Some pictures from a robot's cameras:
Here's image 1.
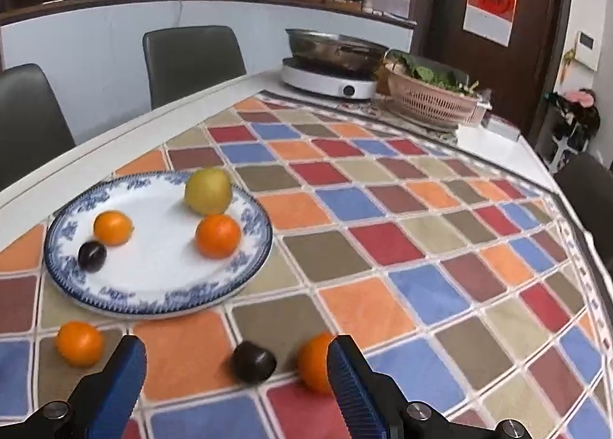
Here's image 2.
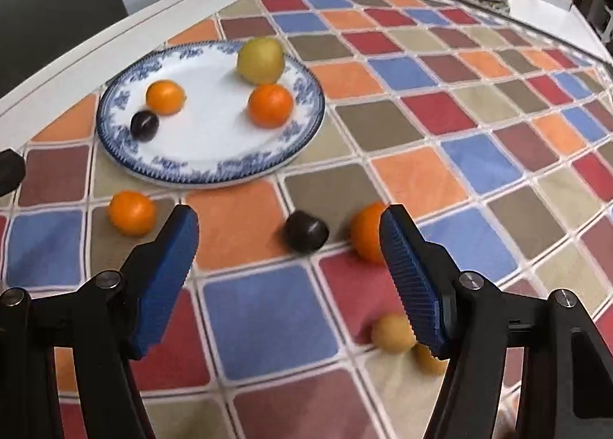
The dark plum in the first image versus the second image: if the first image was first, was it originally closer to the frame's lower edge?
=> yes
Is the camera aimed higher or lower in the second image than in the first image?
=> lower
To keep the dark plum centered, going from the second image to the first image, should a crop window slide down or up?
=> down
